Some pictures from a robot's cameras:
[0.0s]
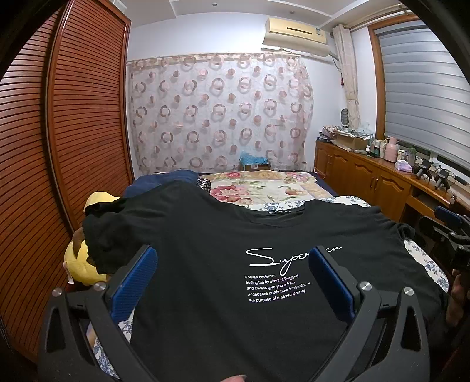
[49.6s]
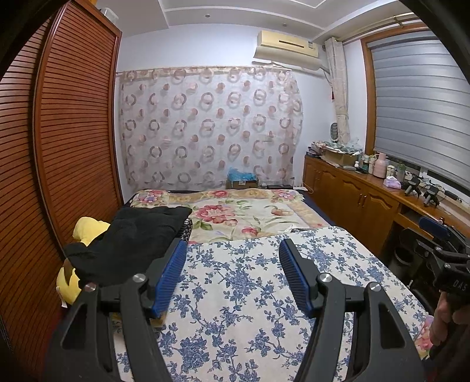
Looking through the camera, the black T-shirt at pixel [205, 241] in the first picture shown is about 27.9 cm away.
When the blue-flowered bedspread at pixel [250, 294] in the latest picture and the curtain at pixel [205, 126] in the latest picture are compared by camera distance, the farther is the curtain.
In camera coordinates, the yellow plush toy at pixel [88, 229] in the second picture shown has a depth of 48.4 cm.
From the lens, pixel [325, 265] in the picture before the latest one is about 8.5 cm away.
